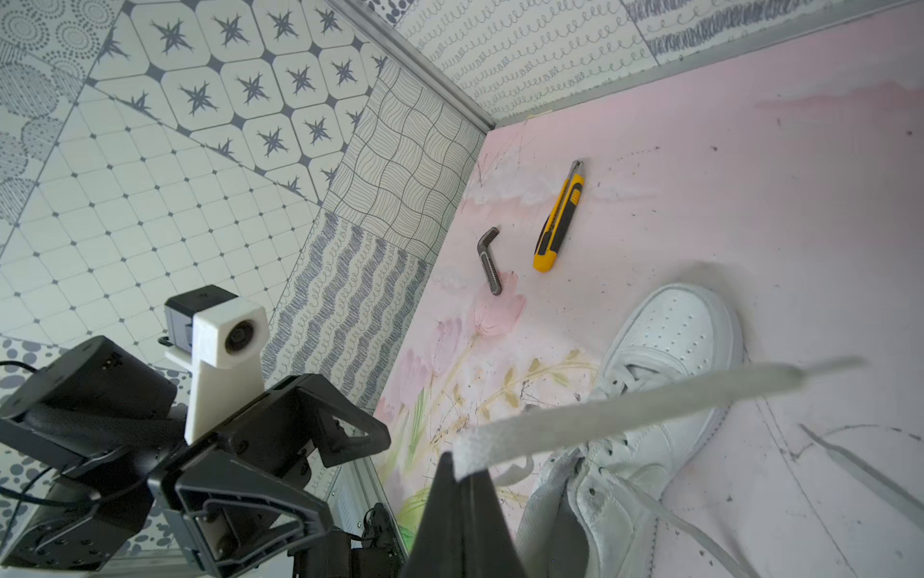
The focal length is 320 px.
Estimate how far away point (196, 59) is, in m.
0.505
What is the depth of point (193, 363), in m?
0.188
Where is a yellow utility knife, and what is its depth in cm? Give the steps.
Pixel: (553, 233)
Opposite edges: (538, 270), (582, 162)
Apparent size = sqrt((582 - 538)^2 + (270 - 162)^2) = 117 px
Physical size: about 15.4 cm
Distance = focal length * physical size / apparent size = 320 * 15.4 / 117 = 42.1 cm
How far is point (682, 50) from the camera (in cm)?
40.9
